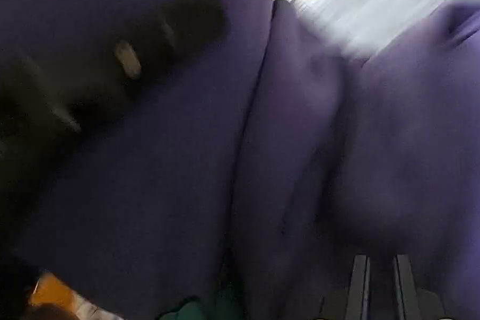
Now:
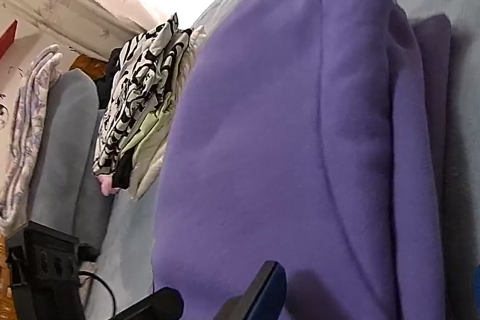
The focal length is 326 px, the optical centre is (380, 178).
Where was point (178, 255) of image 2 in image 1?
moved
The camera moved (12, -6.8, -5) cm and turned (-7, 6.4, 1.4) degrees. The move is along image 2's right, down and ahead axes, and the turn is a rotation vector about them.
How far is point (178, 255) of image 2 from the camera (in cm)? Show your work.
In image 1: it moved, so can't triangulate
Depth ≈ 15.5 cm
